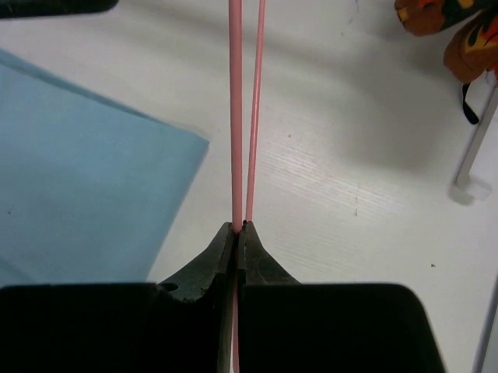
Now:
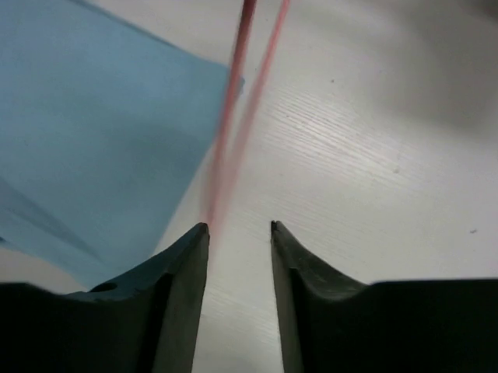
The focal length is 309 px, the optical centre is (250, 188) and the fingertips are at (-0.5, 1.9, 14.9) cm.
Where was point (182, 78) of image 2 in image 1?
[153, 143]
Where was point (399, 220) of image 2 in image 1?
[362, 260]
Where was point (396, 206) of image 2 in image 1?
[358, 247]
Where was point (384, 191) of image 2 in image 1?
[345, 233]
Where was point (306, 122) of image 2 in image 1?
[268, 174]
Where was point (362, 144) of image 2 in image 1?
[321, 191]
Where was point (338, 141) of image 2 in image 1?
[298, 190]
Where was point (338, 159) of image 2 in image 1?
[300, 207]
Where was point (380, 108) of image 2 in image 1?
[335, 156]
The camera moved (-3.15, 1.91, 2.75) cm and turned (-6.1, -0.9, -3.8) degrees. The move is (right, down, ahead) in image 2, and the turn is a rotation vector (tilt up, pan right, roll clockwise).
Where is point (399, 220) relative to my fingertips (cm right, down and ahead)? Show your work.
Match in image 1: (362, 260)
Lens distortion: small
With the camera's turn undone = (362, 260) rotated by (6.1, 0.9, 3.8) degrees = (361, 234)
Shift in x = 361 - 399 = -38 px
Pixels from centre = 361 - 250 = 111 px
Depth = (focal length × move right - pixels from centre × move ahead) / shift = (309 × (-3.15) - 111 × 2.75) / (-38) = (-973.35 - 305.25) / (-38) = -1278.6 / (-38) = 33.6 cm
Right of the camera = (x - centre x) × depth / focal length = (399 - 250) × 33.6 / 309 = 16.2 cm
Down from the camera = (y - centre y) × depth / focal length = (220 - 188) × 33.6 / 309 = 3.5 cm
From the fingertips = (right, down, depth) - fingertips = (16.2, 3.5, 33.6) - (-0.5, 1.9, 14.9) = (16.7, 1.6, 18.7) cm
Between the fingers? no
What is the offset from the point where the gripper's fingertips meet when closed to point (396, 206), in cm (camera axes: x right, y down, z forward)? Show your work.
Match in image 1: (358, 247)
Lens distortion: small
With the camera's turn undone = (358, 247) rotated by (6.1, 0.9, 3.8) degrees = (359, 221)
Shift in x = 359 - 396 = -37 px
Pixels from centre = 359 - 250 = 109 px
Depth = (focal length × move right - pixels from centre × move ahead) / shift = (309 × (-3.15) - 109 × 2.75) / (-37) = (-973.35 - 299.75) / (-37) = -1273.1 / (-37) = 34.4 cm
Right of the camera = (x - centre x) × depth / focal length = (396 - 250) × 34.4 / 309 = 16.3 cm
Down from the camera = (y - centre y) × depth / focal length = (206 - 188) × 34.4 / 309 = 2.0 cm
From the fingertips = (right, down, depth) - fingertips = (16.3, 2.0, 34.4) - (-0.5, 1.9, 14.9) = (16.8, 0.1, 19.5) cm
Between the fingers? no
